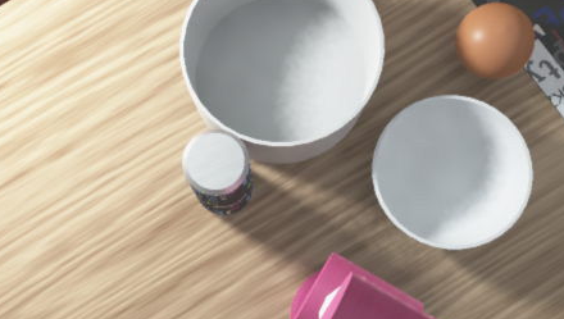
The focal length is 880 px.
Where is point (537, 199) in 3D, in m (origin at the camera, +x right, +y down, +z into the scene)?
(0.226, 0.036, 0.820)

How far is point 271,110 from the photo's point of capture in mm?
828

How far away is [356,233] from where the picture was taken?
31.99 inches

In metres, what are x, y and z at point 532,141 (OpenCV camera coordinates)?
(0.224, -0.016, 0.830)

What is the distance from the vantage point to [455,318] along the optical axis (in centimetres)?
80.0

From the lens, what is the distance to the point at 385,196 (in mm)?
790

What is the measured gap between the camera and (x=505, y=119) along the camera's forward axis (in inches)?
30.54

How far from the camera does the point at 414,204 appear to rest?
81.3 cm

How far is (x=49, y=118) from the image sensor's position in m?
0.829

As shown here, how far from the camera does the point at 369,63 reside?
808mm

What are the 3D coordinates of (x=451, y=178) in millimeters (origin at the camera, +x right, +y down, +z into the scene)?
(151, 17, 819)

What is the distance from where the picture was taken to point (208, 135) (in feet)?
2.266
